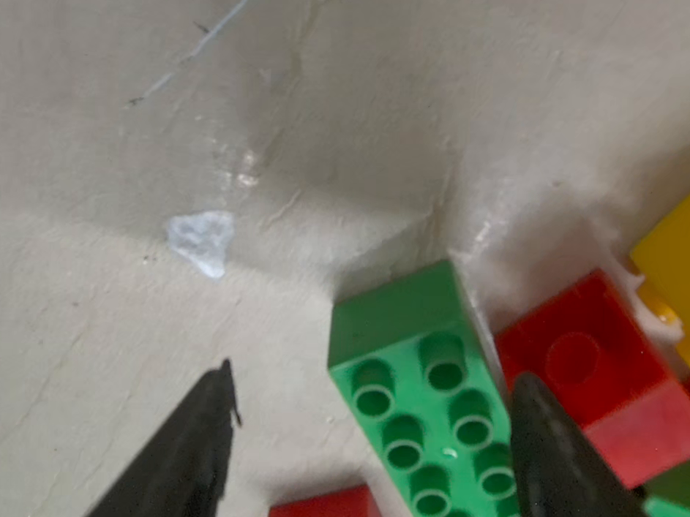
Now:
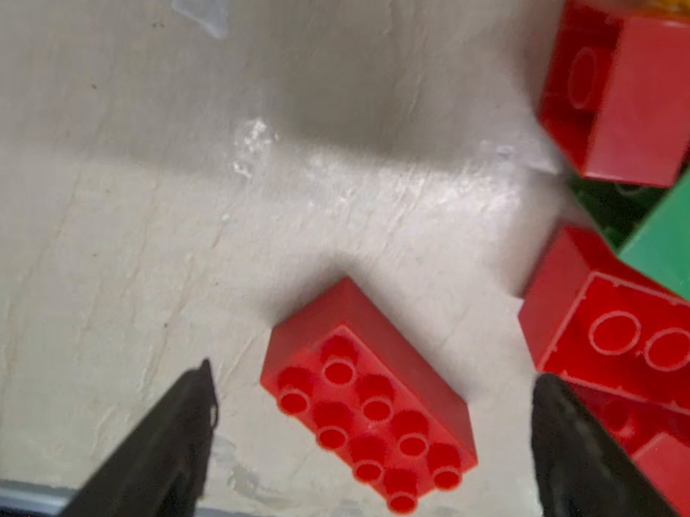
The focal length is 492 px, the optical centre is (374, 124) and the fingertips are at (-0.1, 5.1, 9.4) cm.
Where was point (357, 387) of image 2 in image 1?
out of view
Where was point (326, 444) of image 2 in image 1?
out of view
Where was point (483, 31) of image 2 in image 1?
[483, 297]
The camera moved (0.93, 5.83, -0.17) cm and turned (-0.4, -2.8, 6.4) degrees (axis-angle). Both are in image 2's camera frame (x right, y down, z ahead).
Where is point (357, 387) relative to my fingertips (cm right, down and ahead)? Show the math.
In image 1: out of view, so can't triangulate
Depth by eye ≈ 14.0 cm
Right of the camera ≈ -0.5 cm
Down from the camera ≈ 7.0 cm
Offset = (right, down, depth) - fingertips = (-0.5, 7.0, 14.0) - (-0.1, 5.1, 9.4) = (-0.4, 1.9, 4.6) cm
Would the fingertips close on that exact spot? no
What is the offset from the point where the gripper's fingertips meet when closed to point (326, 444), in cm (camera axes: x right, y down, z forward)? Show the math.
In image 1: out of view, so can't triangulate
Depth by eye ≈ 14.1 cm
Right of the camera ≈ -1.3 cm
Down from the camera ≈ 8.6 cm
Offset = (right, down, depth) - fingertips = (-1.3, 8.6, 14.1) - (-0.1, 5.1, 9.4) = (-1.2, 3.5, 4.7) cm
Would the fingertips close on that exact spot? no
